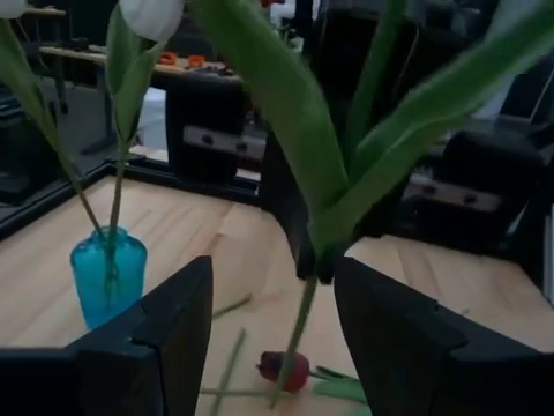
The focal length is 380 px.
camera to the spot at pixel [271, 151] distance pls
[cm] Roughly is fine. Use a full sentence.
In this image, the depth of the spot at pixel [271, 151] is roughly 19 cm.
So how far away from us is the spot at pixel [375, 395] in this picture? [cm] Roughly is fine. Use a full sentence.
Measured from the camera, the spot at pixel [375, 395] is 8 cm away.
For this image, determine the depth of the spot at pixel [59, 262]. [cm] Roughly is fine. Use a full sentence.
From the viewpoint of this photo, the spot at pixel [59, 262] is 44 cm away.
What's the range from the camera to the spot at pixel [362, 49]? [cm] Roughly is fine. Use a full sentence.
From the viewpoint of this photo, the spot at pixel [362, 49] is 19 cm away.
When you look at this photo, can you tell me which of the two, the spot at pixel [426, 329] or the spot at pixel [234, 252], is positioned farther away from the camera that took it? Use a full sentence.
Looking at the spot at pixel [426, 329] and the spot at pixel [234, 252], the one further back is the spot at pixel [234, 252].
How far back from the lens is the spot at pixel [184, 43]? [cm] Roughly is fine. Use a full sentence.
Seen from the camera, the spot at pixel [184, 43] lies at a depth of 318 cm.
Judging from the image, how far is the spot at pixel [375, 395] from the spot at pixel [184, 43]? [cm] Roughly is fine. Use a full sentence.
distance from the spot at pixel [375, 395] to the spot at pixel [184, 43] is roughly 352 cm
